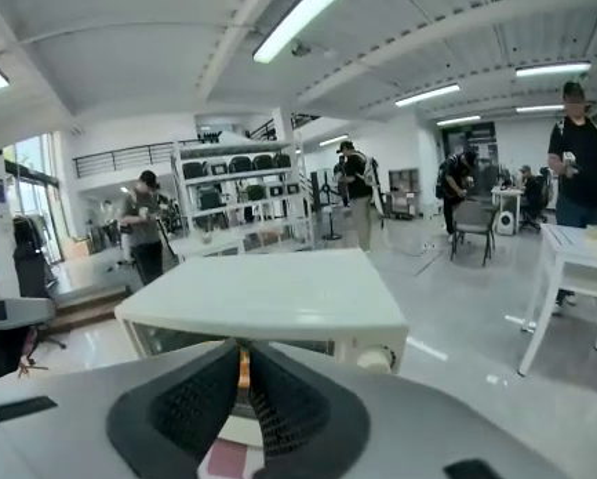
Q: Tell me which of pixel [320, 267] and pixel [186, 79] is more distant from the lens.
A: Pixel [186, 79] is further away.
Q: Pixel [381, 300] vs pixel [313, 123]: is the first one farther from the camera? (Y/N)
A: N.
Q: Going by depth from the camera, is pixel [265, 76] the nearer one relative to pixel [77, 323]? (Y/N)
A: N.
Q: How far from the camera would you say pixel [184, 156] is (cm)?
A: Roughly 225 cm.
